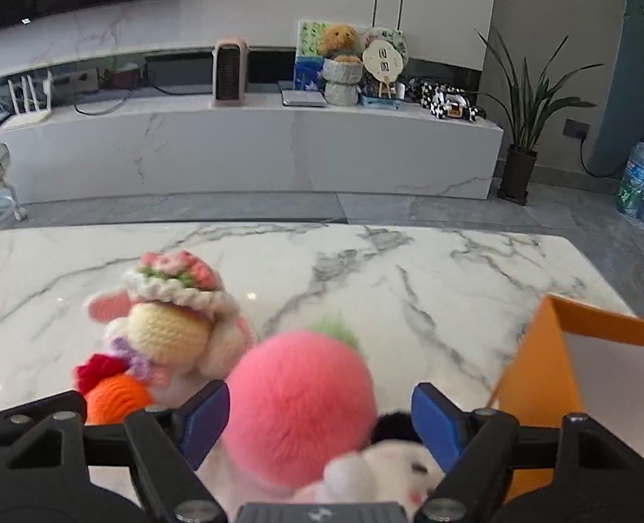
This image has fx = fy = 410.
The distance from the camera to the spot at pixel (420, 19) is 1.39 m.
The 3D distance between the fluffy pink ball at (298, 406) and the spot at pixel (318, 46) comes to 1.46 m.
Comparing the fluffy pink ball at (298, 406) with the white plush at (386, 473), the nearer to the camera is the white plush.
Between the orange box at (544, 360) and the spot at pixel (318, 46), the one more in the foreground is the orange box at (544, 360).
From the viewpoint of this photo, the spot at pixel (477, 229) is 1.37 m away.
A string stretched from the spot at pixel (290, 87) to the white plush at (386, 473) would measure 1.56 m.
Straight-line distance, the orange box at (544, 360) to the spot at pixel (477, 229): 1.30 m.
